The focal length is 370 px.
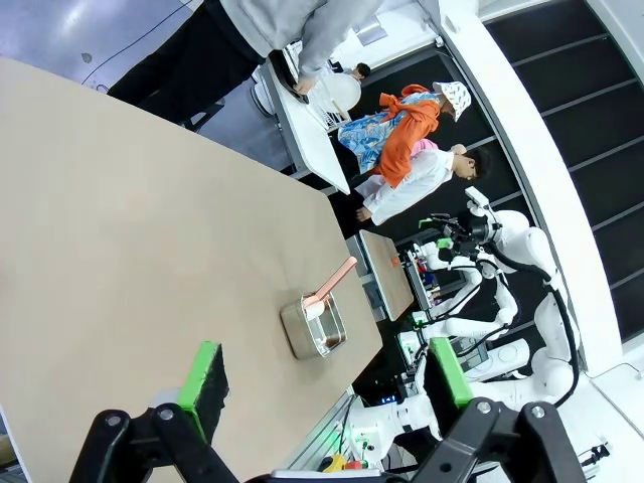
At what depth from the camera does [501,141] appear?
3578 millimetres

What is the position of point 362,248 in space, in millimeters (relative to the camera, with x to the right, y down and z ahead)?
(241, 7, 2124)

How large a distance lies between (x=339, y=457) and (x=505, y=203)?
3600 millimetres

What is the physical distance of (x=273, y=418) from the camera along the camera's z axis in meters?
0.529

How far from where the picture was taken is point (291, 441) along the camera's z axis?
1.774 ft

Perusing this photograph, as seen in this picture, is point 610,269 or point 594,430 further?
point 610,269

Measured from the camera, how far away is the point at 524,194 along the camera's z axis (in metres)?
3.522

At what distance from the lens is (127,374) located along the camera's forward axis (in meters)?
0.332

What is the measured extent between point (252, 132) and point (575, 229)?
133.63 inches

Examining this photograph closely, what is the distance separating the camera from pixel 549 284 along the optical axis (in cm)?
79.0

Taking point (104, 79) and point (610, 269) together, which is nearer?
point (104, 79)

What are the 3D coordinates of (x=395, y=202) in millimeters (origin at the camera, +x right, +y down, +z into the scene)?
(458, -271, 2203)

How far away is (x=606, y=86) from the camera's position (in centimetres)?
293.2

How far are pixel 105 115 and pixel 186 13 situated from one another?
3.142 m

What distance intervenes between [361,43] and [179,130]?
3931 mm

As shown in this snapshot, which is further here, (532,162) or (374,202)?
(532,162)

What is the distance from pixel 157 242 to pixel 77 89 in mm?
247

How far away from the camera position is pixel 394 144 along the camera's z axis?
198.6 centimetres

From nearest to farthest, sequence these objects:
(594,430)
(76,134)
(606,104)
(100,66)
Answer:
(76,134), (100,66), (594,430), (606,104)

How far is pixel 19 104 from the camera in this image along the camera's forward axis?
0.955 ft

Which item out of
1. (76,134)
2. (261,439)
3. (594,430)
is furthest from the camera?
(594,430)

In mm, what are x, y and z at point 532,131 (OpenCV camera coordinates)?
(2263, -1237, 3330)

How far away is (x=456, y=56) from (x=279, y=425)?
424.9 centimetres
